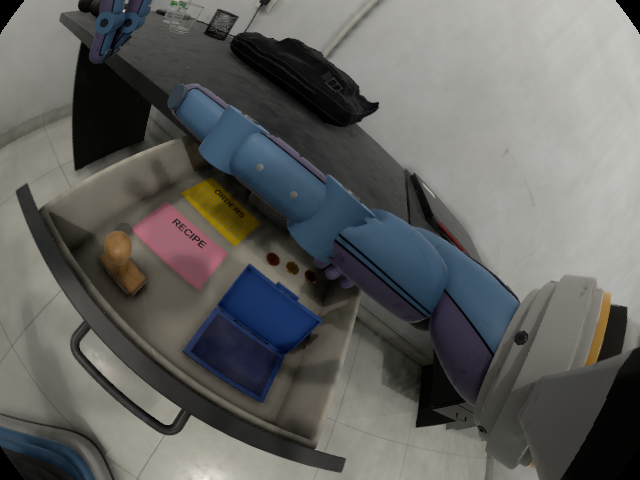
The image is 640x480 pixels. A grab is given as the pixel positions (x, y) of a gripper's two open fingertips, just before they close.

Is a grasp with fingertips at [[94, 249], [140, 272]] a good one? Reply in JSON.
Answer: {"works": true}

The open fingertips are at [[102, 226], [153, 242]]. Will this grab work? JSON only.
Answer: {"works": false, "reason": "slips"}

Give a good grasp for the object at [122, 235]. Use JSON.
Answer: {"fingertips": [[98, 260], [141, 250]]}

